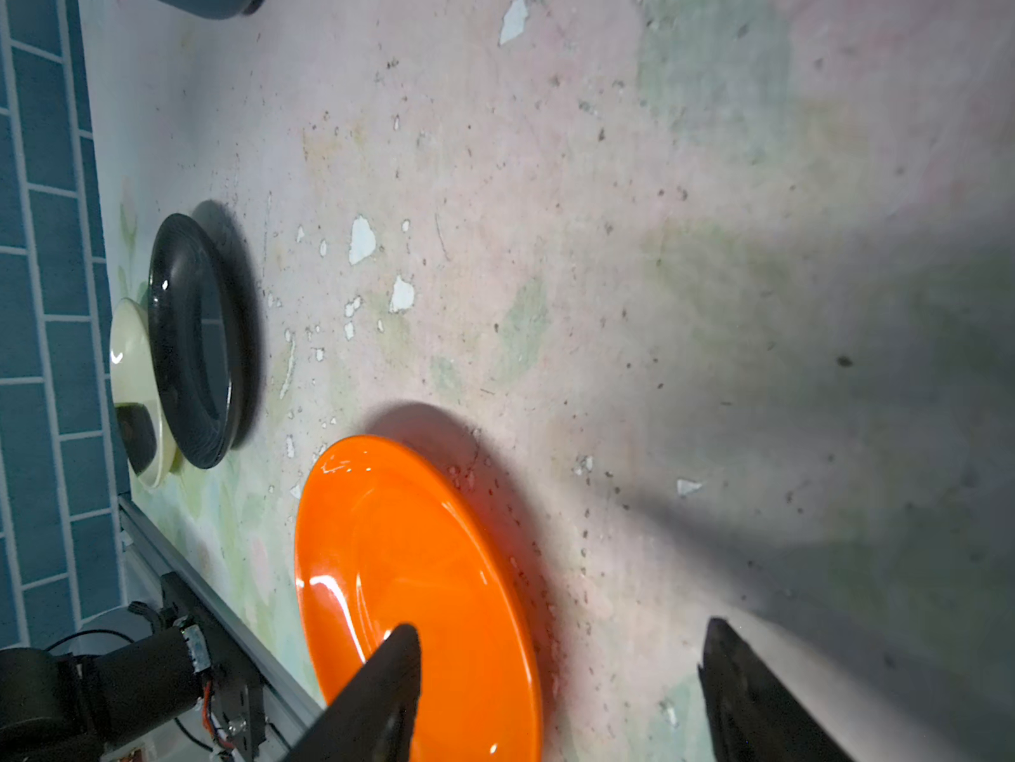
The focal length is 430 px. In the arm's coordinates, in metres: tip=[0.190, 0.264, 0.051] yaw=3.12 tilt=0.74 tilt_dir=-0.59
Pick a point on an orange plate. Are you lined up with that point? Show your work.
Orange plate: pixel (393, 551)
Spot straight below the gripper: (628, 573)
Error right in the picture ≈ -0.109 m
Error up in the picture ≈ -0.021 m (measured parallel to the ground, though from here the point appears above the landing spot)
Picture right, in the arm's axes = (cos(yaw), sin(yaw)) = (cos(3.12), sin(3.12)) = (-1.000, 0.022)
Picture up, in the arm's axes = (-sin(yaw), cos(yaw)) = (-0.022, -1.000)
Move = error right × picture right + error up × picture up = -0.109 × (-1.000, 0.022) + (-0.021) × (-0.022, -1.000) = (0.109, 0.019) m
Goal = tip + move = (0.190, 0.264) + (0.109, 0.019) = (0.299, 0.283) m
Length of the move = √(0.109² + 0.019²) = 0.111 m
Lined up (within 0.02 m)? 0.111 ≥ 0.02, so no
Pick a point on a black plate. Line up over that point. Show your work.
Black plate: pixel (195, 319)
Spot straight below the gripper: (628, 573)
Error right in the picture ≈ -0.306 m
Error up in the picture ≈ 0.080 m
Picture right, in the arm's axes = (cos(yaw), sin(yaw)) = (cos(3.12), sin(3.12)) = (-1.000, 0.022)
Picture up, in the arm's axes = (-sin(yaw), cos(yaw)) = (-0.022, -1.000)
Move = error right × picture right + error up × picture up = -0.306 × (-1.000, 0.022) + 0.080 × (-0.022, -1.000) = (0.304, -0.087) m
Goal = tip + move = (0.190, 0.264) + (0.304, -0.087) = (0.494, 0.177) m
Length of the move = √(0.304² + (-0.087)²) = 0.316 m
Lined up already (within 0.02 m)? 0.316 ≥ 0.02, so no
